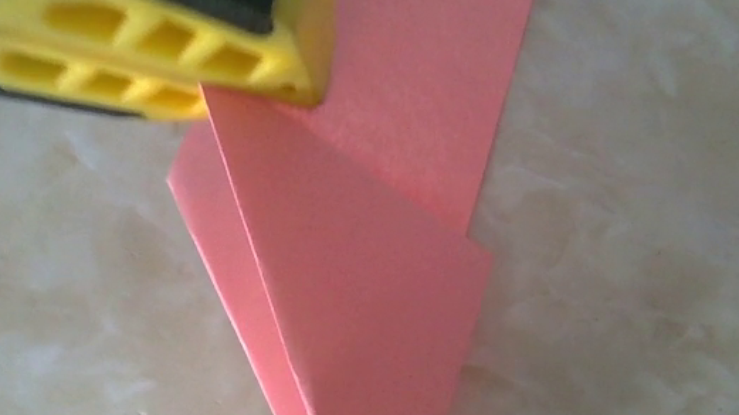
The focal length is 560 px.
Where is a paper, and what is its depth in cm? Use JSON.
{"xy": [356, 359], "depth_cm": 13.7}
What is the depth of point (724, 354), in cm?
16.6
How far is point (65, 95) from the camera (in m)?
0.098
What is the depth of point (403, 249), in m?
0.152
